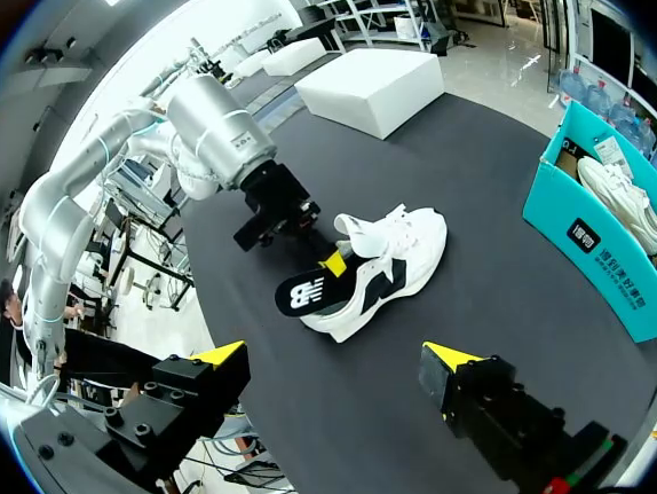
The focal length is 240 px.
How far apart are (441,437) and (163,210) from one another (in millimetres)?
2367

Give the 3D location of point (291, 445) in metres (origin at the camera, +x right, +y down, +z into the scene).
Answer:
(-0.075, 0.375, 0.339)

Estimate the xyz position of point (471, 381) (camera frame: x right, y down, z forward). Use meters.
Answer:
(0.048, 0.045, 0.062)

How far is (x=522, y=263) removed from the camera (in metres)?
0.32

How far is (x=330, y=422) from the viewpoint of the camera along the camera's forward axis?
1.111 feet

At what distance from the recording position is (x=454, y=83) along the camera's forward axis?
5.689ft

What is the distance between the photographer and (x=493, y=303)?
317 mm

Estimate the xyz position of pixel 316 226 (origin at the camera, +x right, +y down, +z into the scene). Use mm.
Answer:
(-27, -47, 543)

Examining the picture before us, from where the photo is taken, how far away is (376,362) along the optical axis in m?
0.36

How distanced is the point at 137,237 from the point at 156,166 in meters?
1.30

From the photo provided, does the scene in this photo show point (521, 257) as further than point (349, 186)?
No

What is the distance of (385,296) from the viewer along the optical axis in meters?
0.36

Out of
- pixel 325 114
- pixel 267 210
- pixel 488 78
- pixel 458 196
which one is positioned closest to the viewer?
pixel 267 210

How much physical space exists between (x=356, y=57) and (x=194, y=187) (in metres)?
0.67

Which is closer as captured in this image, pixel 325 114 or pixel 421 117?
pixel 421 117

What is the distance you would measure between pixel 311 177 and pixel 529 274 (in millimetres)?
556

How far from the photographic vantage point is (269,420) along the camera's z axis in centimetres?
38.1

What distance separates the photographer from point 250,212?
0.68m

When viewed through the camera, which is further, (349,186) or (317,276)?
(349,186)

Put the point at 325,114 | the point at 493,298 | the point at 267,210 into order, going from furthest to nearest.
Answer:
1. the point at 325,114
2. the point at 493,298
3. the point at 267,210

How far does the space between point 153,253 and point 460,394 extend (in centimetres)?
351.2

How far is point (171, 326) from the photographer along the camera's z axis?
187.7 cm

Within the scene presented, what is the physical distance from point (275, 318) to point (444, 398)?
0.44 meters
